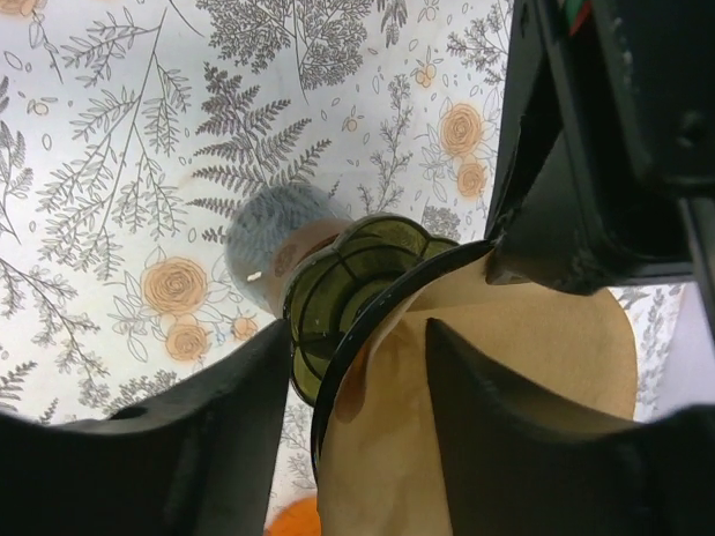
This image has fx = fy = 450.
> please estimate depth for the spot at pixel (x=57, y=344)
A) 273 mm B) 75 mm C) 144 mm D) 40 mm
A)
> From where this photo was taken, how far away is the spot at pixel (x=164, y=175)?
A) 452 mm B) 162 mm C) 271 mm D) 754 mm
C)
> Work out how far the spot at pixel (x=634, y=27) is from the camera's viewpoint.
A) 43 mm B) 27 mm
A)
> From where this photo was taken, how far away is the spot at pixel (x=342, y=142)?
A) 179 mm B) 312 mm
B)
> How much more distant from the viewpoint is the spot at pixel (x=252, y=205) than the spot at pixel (x=74, y=232)?
A) 99 mm B) 62 mm C) 39 mm D) 156 mm
C)
